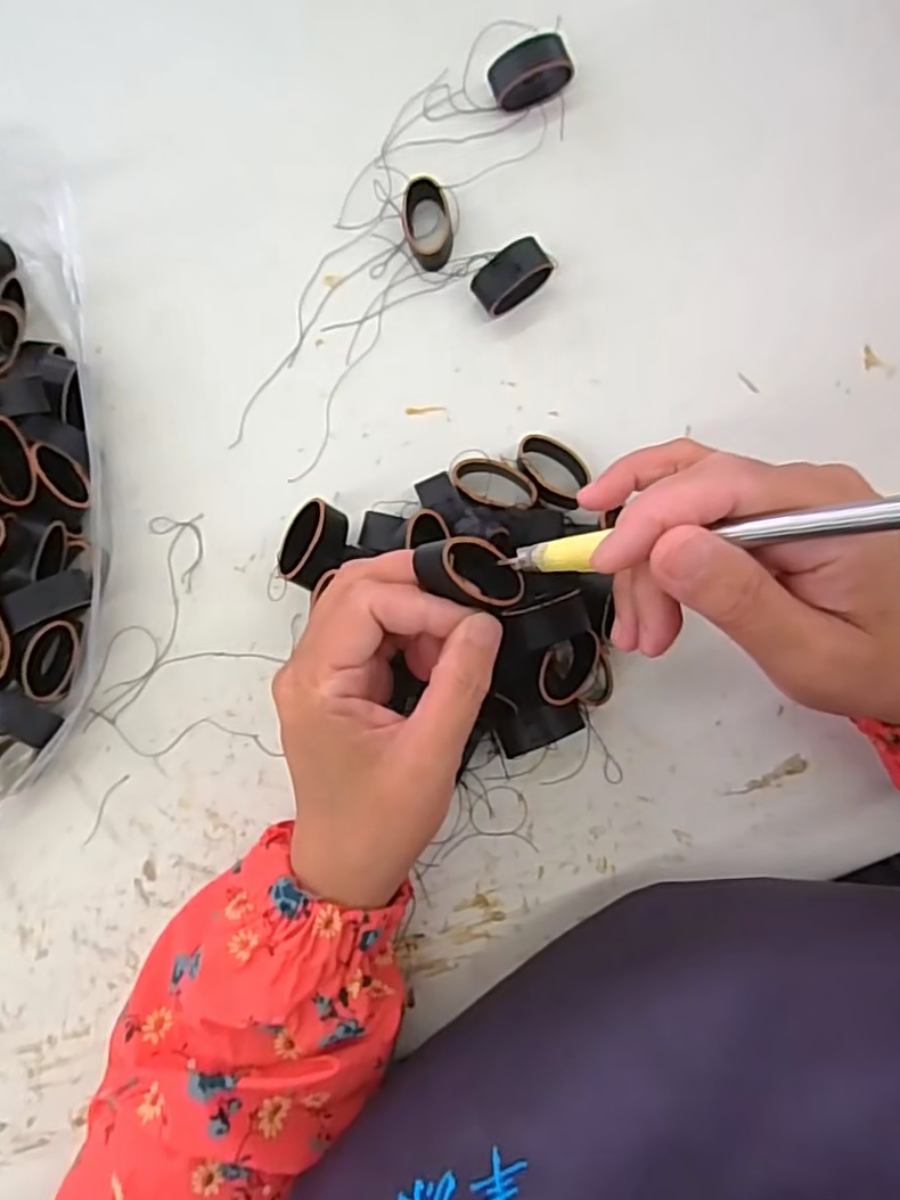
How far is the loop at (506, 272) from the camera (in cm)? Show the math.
Endpoints: (478, 302), (545, 251)
Actual span ~ 4.0 cm
Span in pixels = sqrt((545 - 478)**2 + (302 - 251)**2) = 84 px
Focal length ~ 730 px
Depth = focal length * actual span / span in pixels = 730 * 4.0 / 84 = 34.8 cm
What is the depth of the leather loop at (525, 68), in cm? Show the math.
Endpoints: (491, 91), (570, 57)
Actual span ~ 4.3 cm
Span in pixels = sqrt((570 - 491)**2 + (91 - 57)**2) = 86 px
Depth = focal length * actual span / span in pixels = 730 * 4.3 / 86 = 36.5 cm
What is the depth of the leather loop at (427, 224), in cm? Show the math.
Endpoints: (419, 176), (436, 272)
Actual span ~ 4.8 cm
Span in pixels = sqrt((436 - 419)**2 + (272 - 176)**2) = 97 px
Depth = focal length * actual span / span in pixels = 730 * 4.8 / 97 = 36.1 cm
